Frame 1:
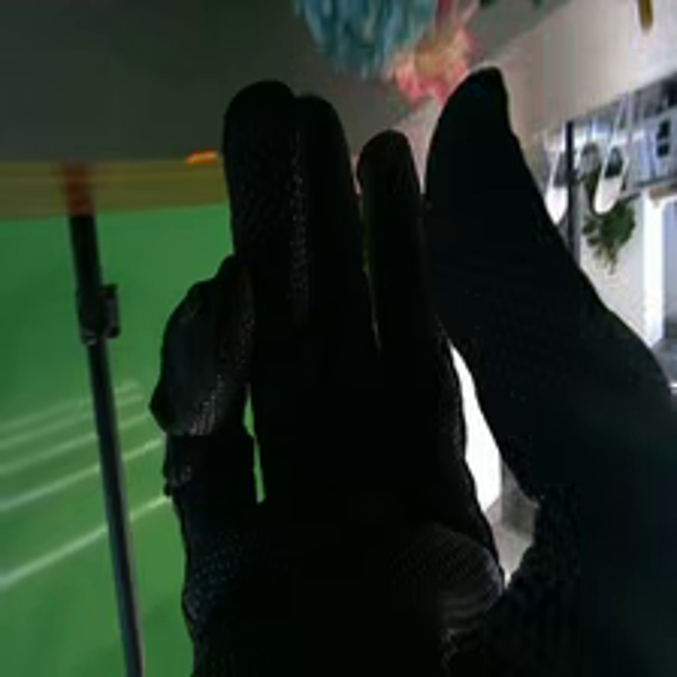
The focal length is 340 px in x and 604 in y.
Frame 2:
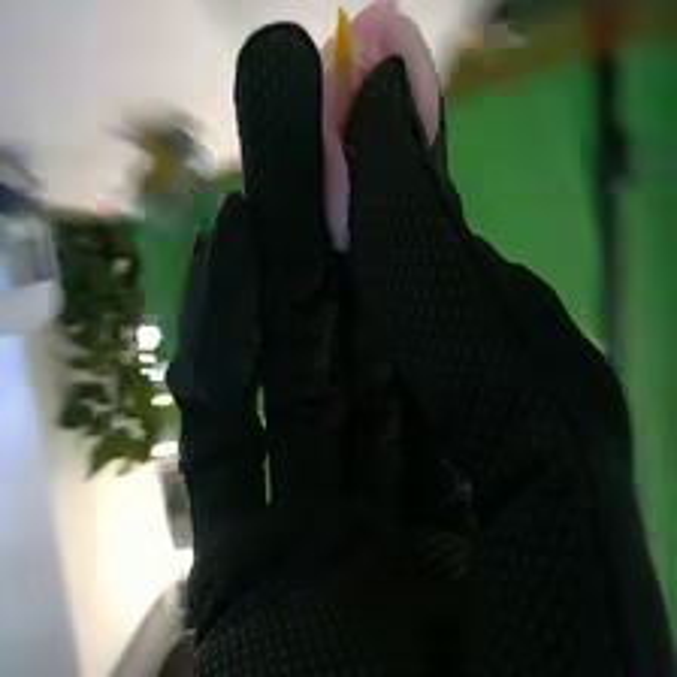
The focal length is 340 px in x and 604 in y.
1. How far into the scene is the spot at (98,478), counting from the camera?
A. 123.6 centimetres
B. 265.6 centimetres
B.
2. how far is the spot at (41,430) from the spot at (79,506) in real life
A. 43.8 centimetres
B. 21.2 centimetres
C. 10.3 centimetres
A.
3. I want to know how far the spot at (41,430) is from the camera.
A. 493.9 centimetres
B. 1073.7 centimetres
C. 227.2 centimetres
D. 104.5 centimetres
C.
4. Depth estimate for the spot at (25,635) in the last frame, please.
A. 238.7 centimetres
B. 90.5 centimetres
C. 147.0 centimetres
A.
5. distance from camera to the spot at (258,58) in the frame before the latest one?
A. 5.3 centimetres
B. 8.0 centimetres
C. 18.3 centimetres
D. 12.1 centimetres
C.
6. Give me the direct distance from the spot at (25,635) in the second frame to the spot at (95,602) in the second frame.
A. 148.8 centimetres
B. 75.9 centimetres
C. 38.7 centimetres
C.
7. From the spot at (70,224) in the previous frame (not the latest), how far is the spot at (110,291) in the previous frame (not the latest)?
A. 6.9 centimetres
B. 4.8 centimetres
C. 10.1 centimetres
B.
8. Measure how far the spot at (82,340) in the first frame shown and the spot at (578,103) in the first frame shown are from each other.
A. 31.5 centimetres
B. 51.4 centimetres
B.
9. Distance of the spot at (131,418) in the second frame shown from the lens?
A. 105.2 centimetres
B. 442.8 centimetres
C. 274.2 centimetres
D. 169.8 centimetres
C.
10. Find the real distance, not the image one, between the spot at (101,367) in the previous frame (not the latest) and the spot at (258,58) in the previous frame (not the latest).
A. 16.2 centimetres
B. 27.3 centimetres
B.
